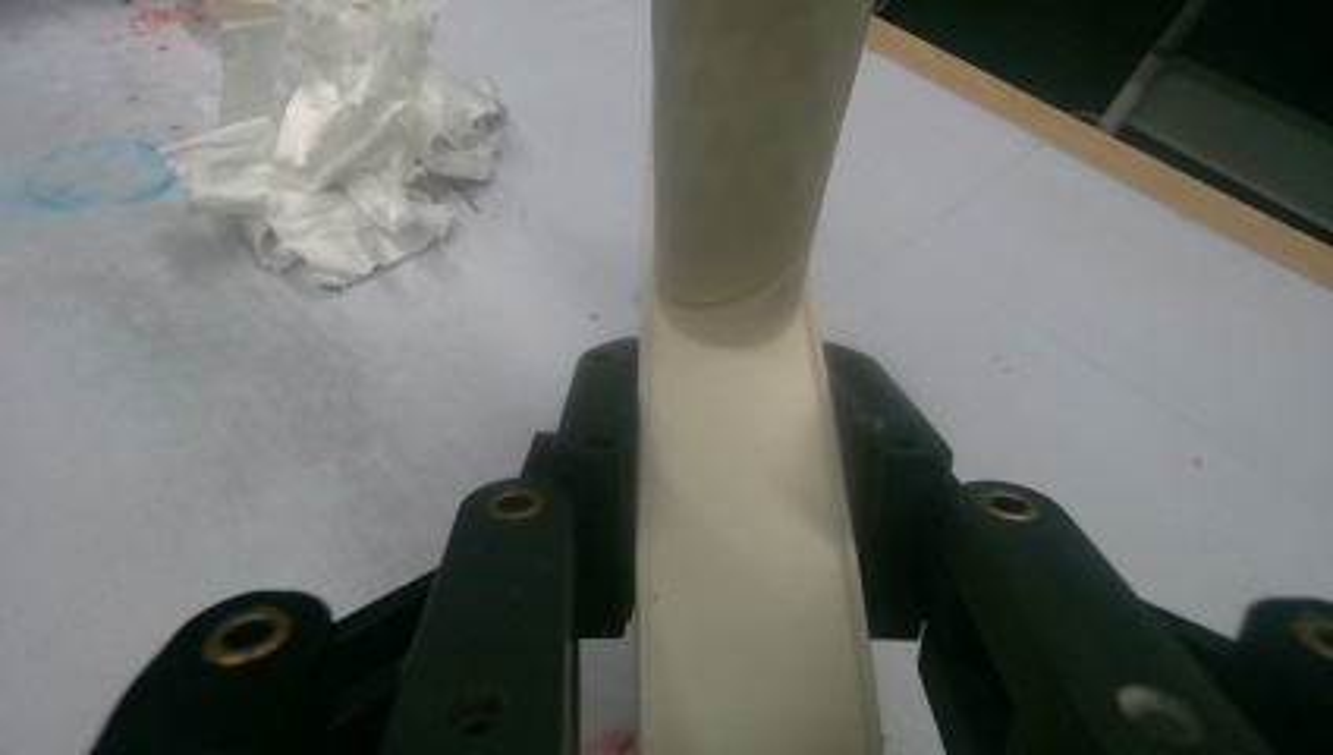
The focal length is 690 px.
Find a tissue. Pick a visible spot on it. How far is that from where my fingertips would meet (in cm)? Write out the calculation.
Where the fingertips would meet: at (719, 417), depth ≈ 11.2 cm
Tissue: at (350, 117), depth ≈ 22.5 cm
Forward = object depth - fingertip depth = 22.5 - 11.2 = 11.3 cm
Right of the fingertips ≈ -11.3 cm
Down from the fingertips ≈ -9.2 cm
Straight-line distance = √(forward² + right² + down²) = √(11.3² + (-11.3)² + (-9.2)²) = 18.4 cm
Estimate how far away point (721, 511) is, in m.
0.08
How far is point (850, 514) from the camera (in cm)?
8.6
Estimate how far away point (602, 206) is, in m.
0.29
